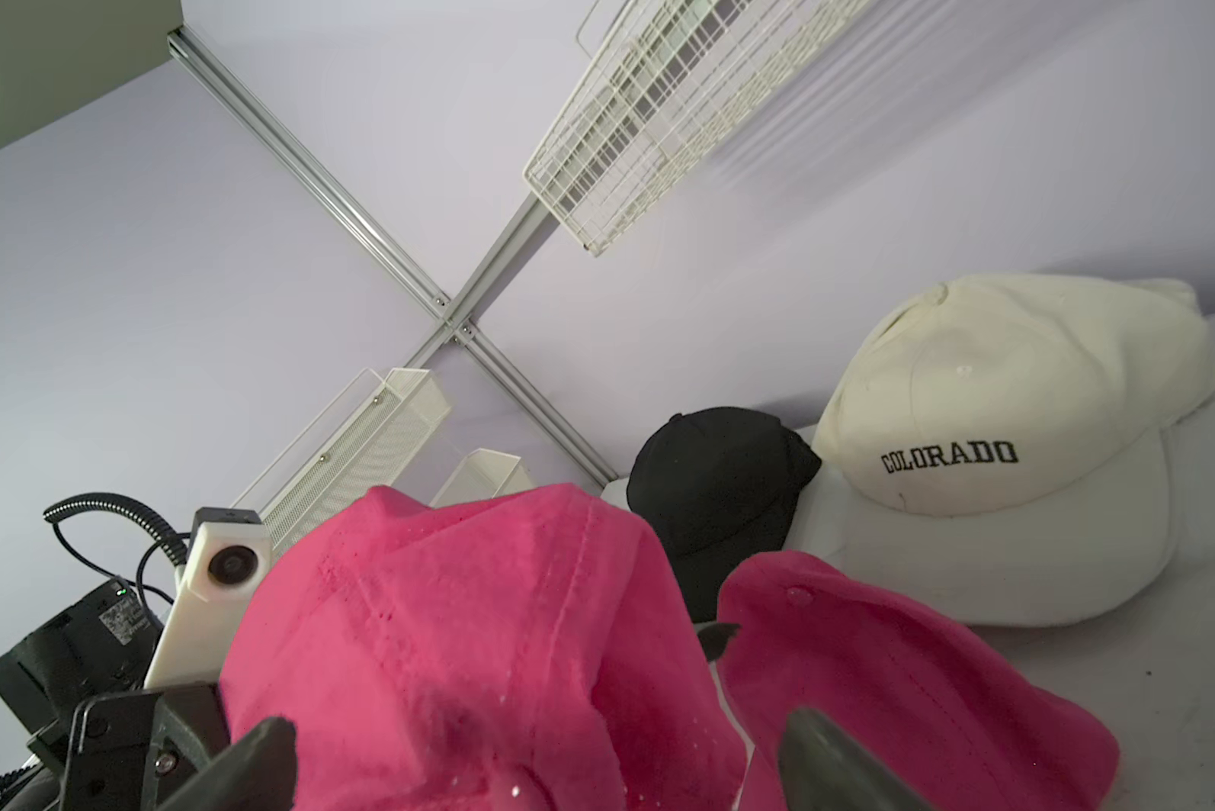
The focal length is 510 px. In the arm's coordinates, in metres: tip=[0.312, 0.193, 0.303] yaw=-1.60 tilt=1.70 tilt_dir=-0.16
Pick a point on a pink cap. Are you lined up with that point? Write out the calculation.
Pink cap: pixel (473, 650)
Where the gripper would land, going straight down: (539, 743)
Offset right in the image ≈ -0.006 m
Offset up in the image ≈ 0.017 m
Image right, in the arm's axes = (cos(yaw), sin(yaw)) = (cos(-1.60), sin(-1.60)) = (-0.029, -1.000)
Image up, in the arm's axes = (-sin(yaw), cos(yaw)) = (1.000, -0.029)
Move = offset right * image right + offset up * image up = -0.006 * (-0.029, -1.000) + 0.017 * (1.000, -0.029) = (0.017, 0.006) m
Target = tip + move = (0.312, 0.193) + (0.017, 0.006) = (0.329, 0.199) m
Distance to move = sqrt(0.017^2 + 0.006^2) = 0.018 m
Lined up (within 0.02 m)? 0.018 < 0.02, so yes
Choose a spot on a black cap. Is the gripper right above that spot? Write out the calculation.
Black cap: pixel (722, 474)
Where the gripper would land, going straight down: (539, 743)
Offset right in the image ≈ 0.066 m
Offset up in the image ≈ 0.398 m
Image right, in the arm's axes = (cos(yaw), sin(yaw)) = (cos(-1.60), sin(-1.60)) = (-0.029, -1.000)
Image up, in the arm's axes = (-sin(yaw), cos(yaw)) = (1.000, -0.029)
Move = offset right * image right + offset up * image up = 0.066 * (-0.029, -1.000) + 0.398 * (1.000, -0.029) = (0.396, -0.078) m
Target = tip + move = (0.312, 0.193) + (0.396, -0.078) = (0.708, 0.115) m
Distance to move = sqrt(0.396^2 + (-0.078)^2) = 0.404 m
Lined up (within 0.02 m)? 0.404 >= 0.02, so no
